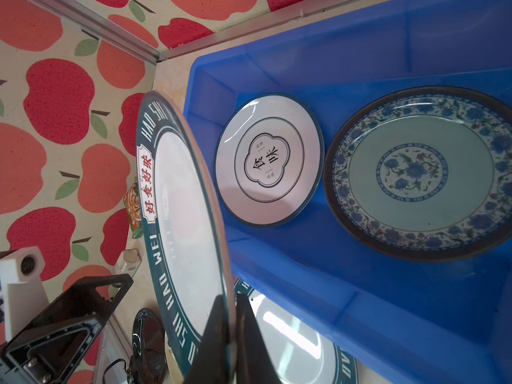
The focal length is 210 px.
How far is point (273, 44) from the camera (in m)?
0.224
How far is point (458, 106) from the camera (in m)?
0.184
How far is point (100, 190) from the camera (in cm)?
62.2
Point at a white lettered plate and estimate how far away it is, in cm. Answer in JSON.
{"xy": [268, 157], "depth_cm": 30.3}
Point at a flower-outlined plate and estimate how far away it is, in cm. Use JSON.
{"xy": [428, 175], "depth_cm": 19.8}
